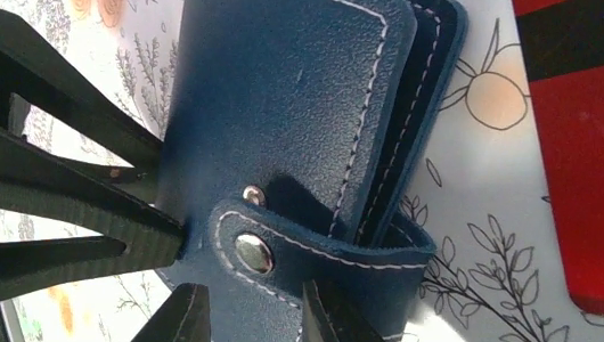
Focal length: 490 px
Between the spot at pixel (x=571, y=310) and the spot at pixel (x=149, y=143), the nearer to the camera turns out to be the spot at pixel (x=571, y=310).
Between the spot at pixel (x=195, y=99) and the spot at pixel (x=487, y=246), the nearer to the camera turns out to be the spot at pixel (x=487, y=246).
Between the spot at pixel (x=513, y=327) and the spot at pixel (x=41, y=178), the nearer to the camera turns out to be the spot at pixel (x=513, y=327).
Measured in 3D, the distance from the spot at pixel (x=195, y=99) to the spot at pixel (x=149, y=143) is three centimetres.
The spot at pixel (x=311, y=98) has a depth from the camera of ten centimetres.
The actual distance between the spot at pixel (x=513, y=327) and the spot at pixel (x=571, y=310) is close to one centimetre.
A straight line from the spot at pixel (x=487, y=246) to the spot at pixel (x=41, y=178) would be ten centimetres long.
